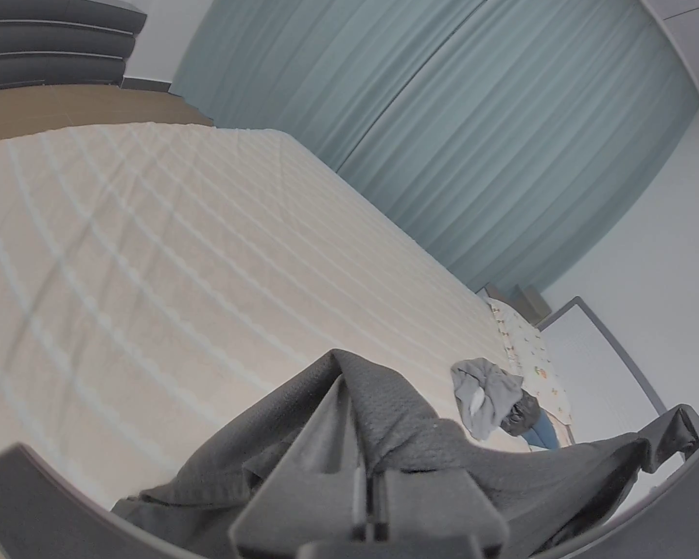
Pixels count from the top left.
distance camera the surface at (384, 339)
A: 99.9cm
B: 34.8cm
C: 58.9cm
C
In this picture, how far from the camera is the surface at (384, 139)?
A: 458.0cm
B: 72.4cm
C: 247.7cm
D: 133.9cm
D
Please identify which of the surface at (199, 385) and the surface at (367, 72) is nearest the camera.
A: the surface at (199, 385)
B: the surface at (367, 72)
A
The surface at (555, 183) is how far from the camera?
A: 120.2cm
B: 210.8cm
A
What's the camera depth reading for the surface at (246, 338)?
A: 154.4cm
B: 76.3cm
C: 37.7cm
D: 312.6cm
C
Checking: how far is the surface at (418, 114) from my camera right now?
A: 30.0cm
B: 122.2cm
C: 14.9cm
D: 60.6cm
B
How much distance lies between the surface at (367, 72) and the surface at (199, 385), point to point?
A: 269.1cm
B: 161.7cm
C: 447.6cm
B
